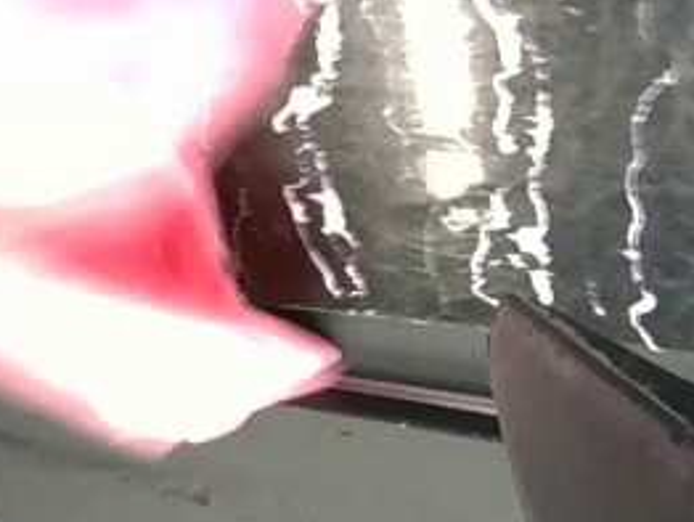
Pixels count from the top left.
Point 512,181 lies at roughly 31.3 centimetres from the camera.
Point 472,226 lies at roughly 32.6 centimetres from the camera.
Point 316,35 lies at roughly 31.3 centimetres from the camera.
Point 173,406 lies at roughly 40.1 centimetres from the camera.
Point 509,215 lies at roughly 31.9 centimetres from the camera.
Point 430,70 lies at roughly 30.4 centimetres from the camera.
